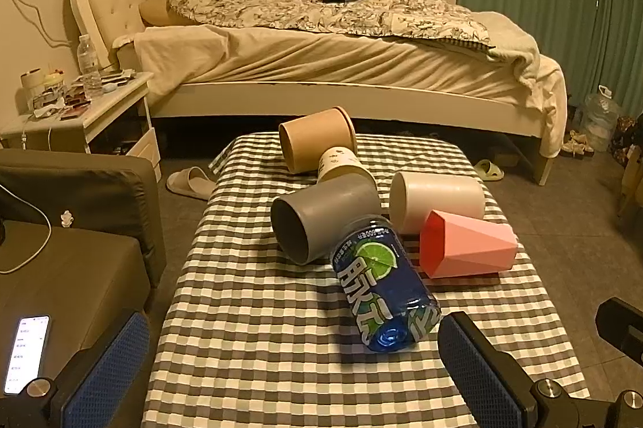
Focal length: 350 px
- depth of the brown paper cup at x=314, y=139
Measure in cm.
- 46 cm
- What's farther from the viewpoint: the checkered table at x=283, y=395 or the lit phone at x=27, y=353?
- The lit phone
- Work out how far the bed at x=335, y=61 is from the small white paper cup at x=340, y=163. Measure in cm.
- 97 cm
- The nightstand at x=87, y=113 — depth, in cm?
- 85 cm
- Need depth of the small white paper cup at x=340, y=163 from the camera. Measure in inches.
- 15 in
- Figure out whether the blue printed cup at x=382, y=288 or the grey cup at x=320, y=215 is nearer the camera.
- The blue printed cup
